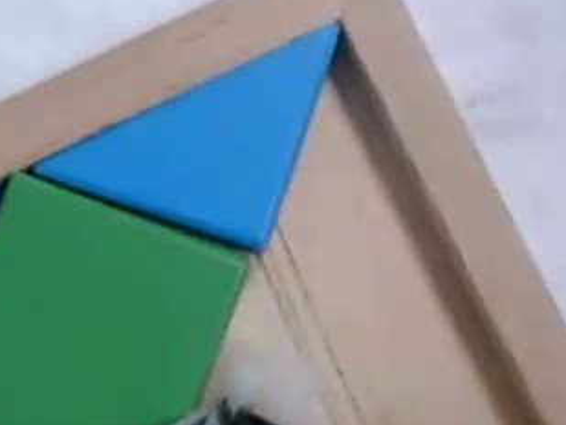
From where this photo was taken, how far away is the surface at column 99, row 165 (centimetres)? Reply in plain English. The surface at column 99, row 165 is at a depth of 11.4 cm.
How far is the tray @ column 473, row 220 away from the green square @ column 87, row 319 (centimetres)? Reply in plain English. distance from the tray @ column 473, row 220 to the green square @ column 87, row 319 is roughly 5.6 cm
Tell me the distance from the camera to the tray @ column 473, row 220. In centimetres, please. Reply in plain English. Relative to the camera, the tray @ column 473, row 220 sits at a depth of 11.9 cm.
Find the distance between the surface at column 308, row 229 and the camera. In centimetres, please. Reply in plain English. In camera coordinates, the surface at column 308, row 229 has a depth of 12.1 cm.
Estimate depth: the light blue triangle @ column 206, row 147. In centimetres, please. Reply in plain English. Along the camera's viewing axis, the light blue triangle @ column 206, row 147 is 11.5 cm out.
